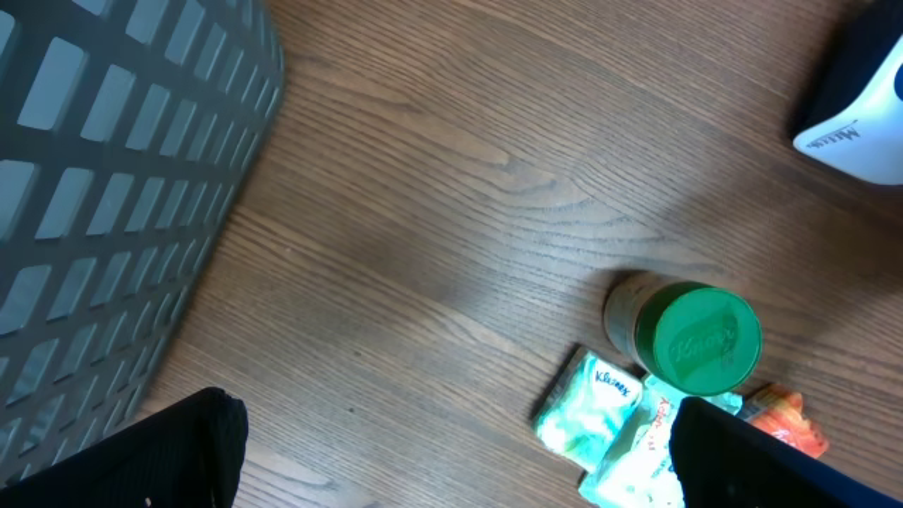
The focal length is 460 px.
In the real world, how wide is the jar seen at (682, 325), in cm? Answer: about 6.0cm
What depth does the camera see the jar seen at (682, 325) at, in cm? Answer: about 26.5cm
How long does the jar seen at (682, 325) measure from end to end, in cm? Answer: about 9.9cm
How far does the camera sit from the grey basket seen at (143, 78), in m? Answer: about 0.161m
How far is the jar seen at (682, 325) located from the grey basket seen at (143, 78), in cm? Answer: about 28.4cm
